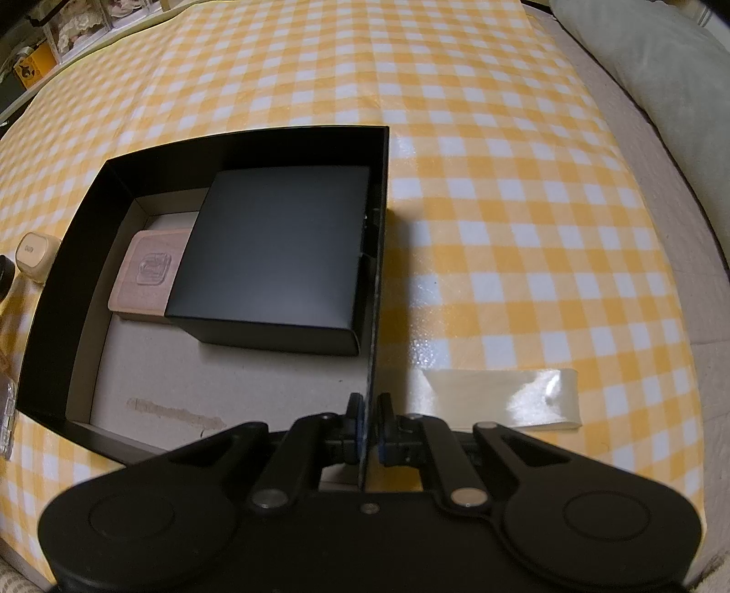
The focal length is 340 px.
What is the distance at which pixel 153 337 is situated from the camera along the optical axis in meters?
0.184

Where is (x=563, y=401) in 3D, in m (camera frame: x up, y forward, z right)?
(-0.046, 0.159, 0.104)

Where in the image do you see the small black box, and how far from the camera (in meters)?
[278,248], 0.157 meters

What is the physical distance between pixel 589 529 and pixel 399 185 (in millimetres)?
219

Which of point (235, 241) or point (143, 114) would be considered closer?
point (235, 241)

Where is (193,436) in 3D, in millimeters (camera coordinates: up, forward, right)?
(-68, 164, -101)

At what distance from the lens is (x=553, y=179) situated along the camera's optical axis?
0.222 meters

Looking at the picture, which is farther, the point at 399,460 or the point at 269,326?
the point at 269,326

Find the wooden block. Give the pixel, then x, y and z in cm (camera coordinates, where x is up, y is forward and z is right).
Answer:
(148, 271), at (2.9, 18.7, -14.6)

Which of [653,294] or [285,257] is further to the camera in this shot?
[653,294]

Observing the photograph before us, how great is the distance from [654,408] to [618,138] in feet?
0.907

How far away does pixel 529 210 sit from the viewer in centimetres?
21.3

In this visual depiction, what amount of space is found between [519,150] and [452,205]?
0.292 feet

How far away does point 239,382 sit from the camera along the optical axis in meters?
0.175

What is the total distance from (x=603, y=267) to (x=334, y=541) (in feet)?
0.796

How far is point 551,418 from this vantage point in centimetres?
15.7

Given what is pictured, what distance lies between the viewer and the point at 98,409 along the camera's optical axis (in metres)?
0.167

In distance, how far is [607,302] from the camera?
192 mm

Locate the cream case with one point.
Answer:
(34, 255)

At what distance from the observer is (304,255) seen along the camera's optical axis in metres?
0.155
